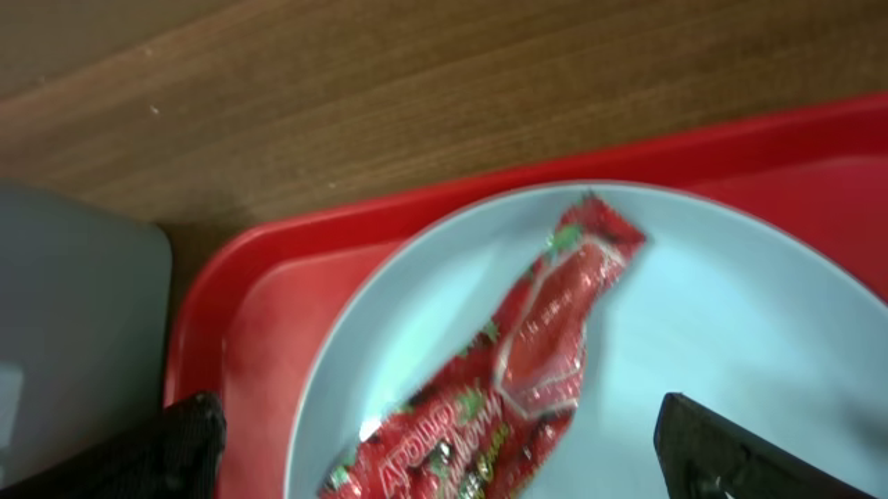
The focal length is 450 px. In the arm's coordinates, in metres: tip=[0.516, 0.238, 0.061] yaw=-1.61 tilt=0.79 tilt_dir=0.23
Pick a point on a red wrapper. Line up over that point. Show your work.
Red wrapper: pixel (461, 445)
Going straight down, the gripper lands at: (481, 408)
Offset right in the picture ≈ -0.007 m
Offset up in the picture ≈ -0.011 m
Picture right, in the arm's axes = (cos(yaw), sin(yaw)) = (cos(-1.61), sin(-1.61)) = (-0.039, -0.999)
Picture up, in the arm's axes = (-sin(yaw), cos(yaw)) = (0.999, -0.039)
Move = offset right * picture right + offset up * picture up = -0.007 * (-0.039, -0.999) + (-0.011) * (0.999, -0.039) = (-0.011, 0.007) m
Goal = tip + move = (0.516, 0.238) + (-0.011, 0.007) = (0.505, 0.245) m
Distance to move = sqrt((-0.011)^2 + 0.007^2) = 0.013 m
Already lined up (within 0.02 m)? 0.013 < 0.02, so yes
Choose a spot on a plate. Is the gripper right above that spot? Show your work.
Plate: pixel (736, 323)
Going straight down, the gripper lands at: (481, 408)
Offset right in the picture ≈ 0.078 m
Offset up in the picture ≈ 0.025 m
Picture right, in the arm's axes = (cos(yaw), sin(yaw)) = (cos(-1.61), sin(-1.61)) = (-0.039, -0.999)
Picture up, in the arm's axes = (-sin(yaw), cos(yaw)) = (0.999, -0.039)
Move = offset right * picture right + offset up * picture up = 0.078 * (-0.039, -0.999) + 0.025 * (0.999, -0.039) = (0.022, -0.079) m
Goal = tip + move = (0.516, 0.238) + (0.022, -0.079) = (0.538, 0.159) m
Distance to move = sqrt(0.022^2 + (-0.079)^2) = 0.082 m
Lined up (within 0.02 m)? 0.082 >= 0.02, so no
